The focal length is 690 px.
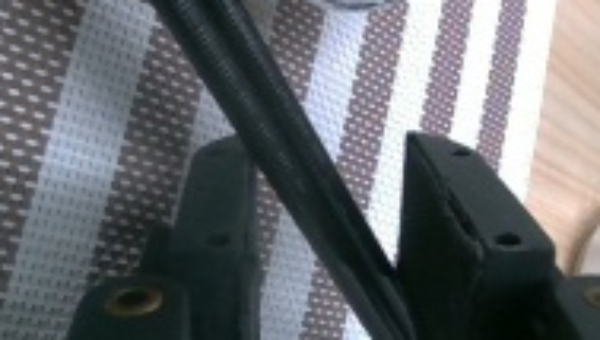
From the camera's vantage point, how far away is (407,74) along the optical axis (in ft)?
0.484

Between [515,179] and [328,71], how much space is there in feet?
0.239

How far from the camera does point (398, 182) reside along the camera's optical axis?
0.147 m

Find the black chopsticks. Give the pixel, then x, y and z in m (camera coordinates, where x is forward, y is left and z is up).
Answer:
(226, 39), at (0.074, 0.008, 0.014)

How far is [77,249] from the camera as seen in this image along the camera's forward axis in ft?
0.321

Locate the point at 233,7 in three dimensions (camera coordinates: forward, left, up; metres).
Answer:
(0.074, 0.007, 0.017)

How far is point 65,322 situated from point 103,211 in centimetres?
1.7

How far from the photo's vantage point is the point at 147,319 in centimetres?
6.4

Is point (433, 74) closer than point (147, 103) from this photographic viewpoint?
No

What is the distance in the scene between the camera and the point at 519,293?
7.6cm

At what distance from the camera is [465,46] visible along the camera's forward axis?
0.162m

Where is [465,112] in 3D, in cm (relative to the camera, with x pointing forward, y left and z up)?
(16.3, -3.8, 1.3)

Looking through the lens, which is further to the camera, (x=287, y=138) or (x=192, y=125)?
(x=192, y=125)

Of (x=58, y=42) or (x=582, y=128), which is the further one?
(x=582, y=128)

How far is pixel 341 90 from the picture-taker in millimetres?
134

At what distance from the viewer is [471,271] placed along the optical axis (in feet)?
0.250
